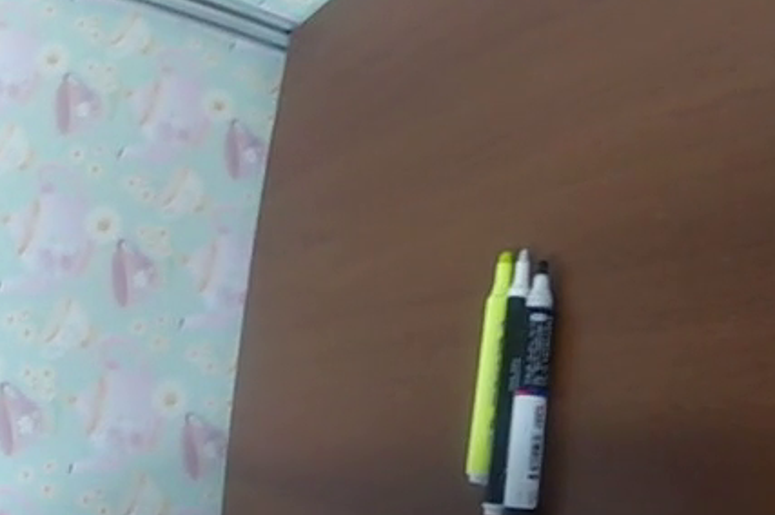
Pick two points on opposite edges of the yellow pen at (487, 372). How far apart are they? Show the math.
Real size ≈ 12.2 cm
Endpoints: (474, 482), (502, 253)
Apparent size = √((502 - 474)² + (482 - 253)²) = 231 px
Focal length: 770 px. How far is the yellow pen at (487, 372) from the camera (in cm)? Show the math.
Distance = focal length · real size / apparent size = 770 · 12.2 / 231 = 40.7 cm
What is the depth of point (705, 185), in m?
0.327
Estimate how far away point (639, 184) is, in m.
0.358
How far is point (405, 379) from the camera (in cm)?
48.8
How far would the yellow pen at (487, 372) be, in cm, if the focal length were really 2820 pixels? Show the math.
Distance = focal length · real size / apparent size = 2820 · 12.2 / 231 = 148.9 cm
